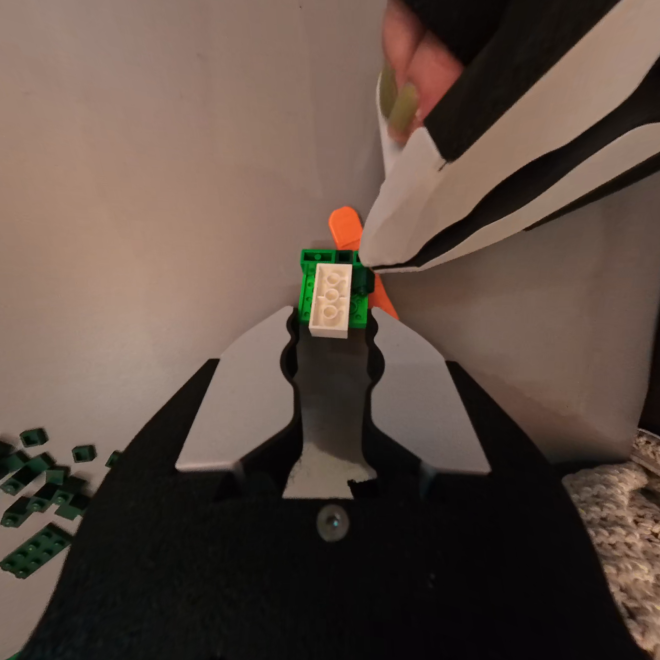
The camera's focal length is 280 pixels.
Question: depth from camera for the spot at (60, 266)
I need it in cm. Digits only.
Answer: 12

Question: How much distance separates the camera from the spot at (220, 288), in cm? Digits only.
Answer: 14

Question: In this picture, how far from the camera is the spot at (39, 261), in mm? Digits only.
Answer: 122

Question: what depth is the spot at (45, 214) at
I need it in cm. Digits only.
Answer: 12

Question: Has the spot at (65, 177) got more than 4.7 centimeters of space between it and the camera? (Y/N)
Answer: Y

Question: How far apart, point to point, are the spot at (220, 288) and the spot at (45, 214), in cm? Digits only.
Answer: 8

